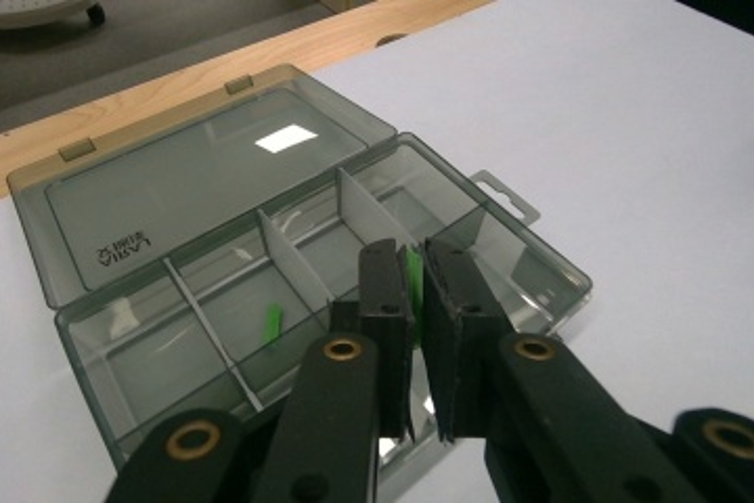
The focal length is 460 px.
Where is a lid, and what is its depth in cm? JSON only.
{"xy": [141, 185], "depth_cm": 27.4}
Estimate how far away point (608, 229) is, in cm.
27.3
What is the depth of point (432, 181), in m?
0.254
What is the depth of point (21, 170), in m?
0.274
